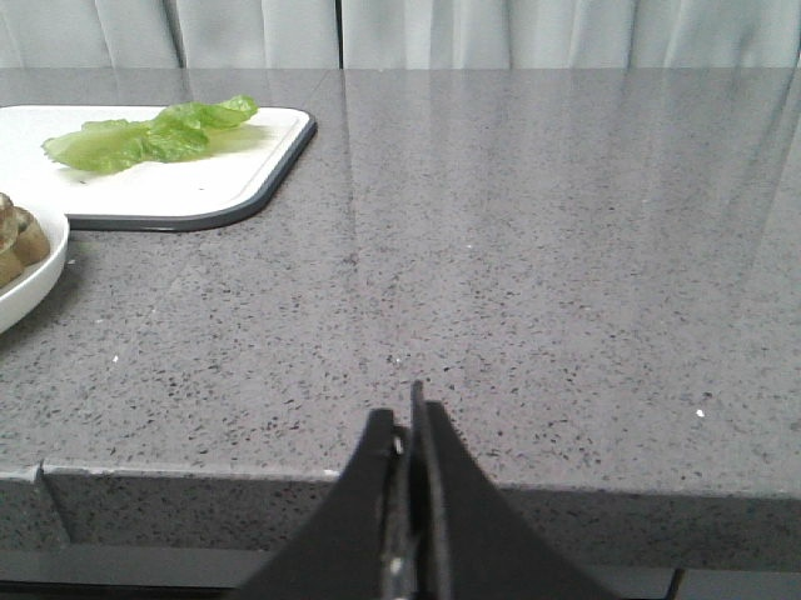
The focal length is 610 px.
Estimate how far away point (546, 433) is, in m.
0.215
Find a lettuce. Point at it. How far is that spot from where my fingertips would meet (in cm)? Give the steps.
Where the fingertips would meet: at (412, 454), depth ≈ 11.7 cm
Lettuce: at (107, 146), depth ≈ 43.0 cm
Forward = object depth - fingertip depth = 43.0 - 11.7 = 31.3 cm
Right of the fingertips ≈ -20.3 cm
Down from the fingertips ≈ -12.8 cm
Distance = √(forward² + right² + down²) = √(31.3² + (-20.3)² + (-12.8)²) = 39.4 cm
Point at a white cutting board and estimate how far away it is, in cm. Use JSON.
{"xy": [215, 190], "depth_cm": 39.7}
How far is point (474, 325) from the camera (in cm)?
27.2
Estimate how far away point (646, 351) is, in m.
0.254
